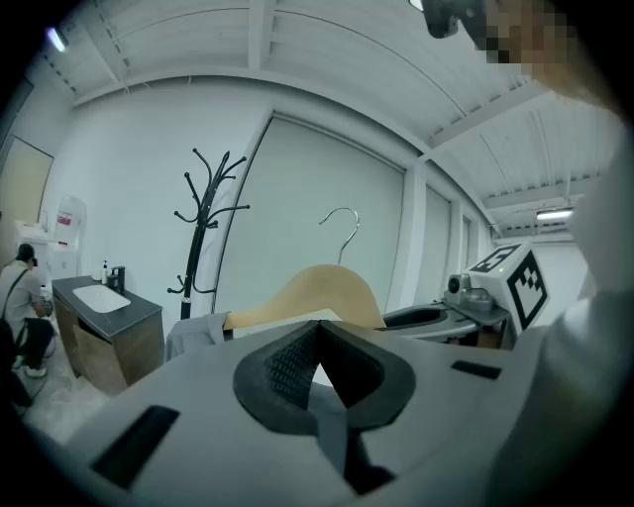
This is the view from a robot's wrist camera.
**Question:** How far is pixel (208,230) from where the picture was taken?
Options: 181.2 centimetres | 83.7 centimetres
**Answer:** 83.7 centimetres

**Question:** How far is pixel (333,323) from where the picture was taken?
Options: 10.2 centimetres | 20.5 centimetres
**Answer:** 10.2 centimetres

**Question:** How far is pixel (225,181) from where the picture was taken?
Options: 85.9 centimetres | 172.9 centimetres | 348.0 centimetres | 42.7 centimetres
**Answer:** 85.9 centimetres

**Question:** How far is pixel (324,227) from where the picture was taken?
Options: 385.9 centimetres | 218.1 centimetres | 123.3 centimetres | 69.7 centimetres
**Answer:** 123.3 centimetres

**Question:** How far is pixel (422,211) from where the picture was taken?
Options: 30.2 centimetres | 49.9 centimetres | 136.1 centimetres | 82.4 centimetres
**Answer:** 136.1 centimetres

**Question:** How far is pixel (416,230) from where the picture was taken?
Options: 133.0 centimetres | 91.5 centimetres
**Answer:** 133.0 centimetres

